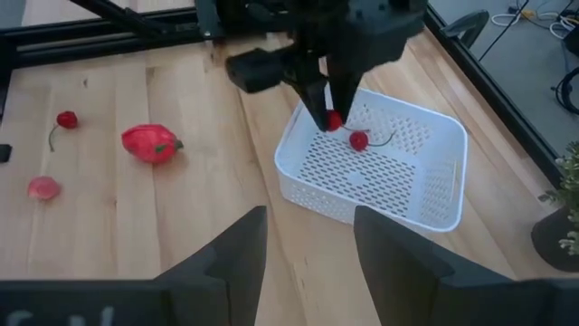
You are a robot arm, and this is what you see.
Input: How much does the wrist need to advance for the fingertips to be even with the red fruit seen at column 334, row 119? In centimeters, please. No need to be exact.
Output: about 21 cm
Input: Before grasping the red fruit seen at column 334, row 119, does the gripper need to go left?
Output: no
